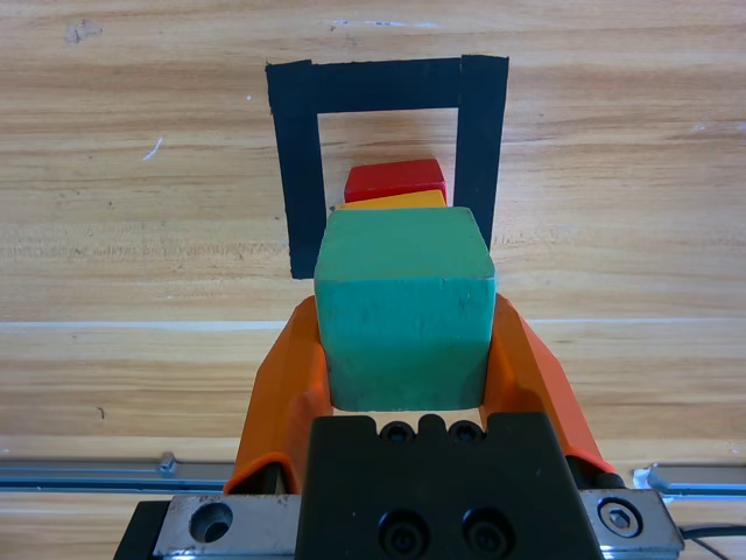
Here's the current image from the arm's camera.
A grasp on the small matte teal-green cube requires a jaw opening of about 4.1 cm.
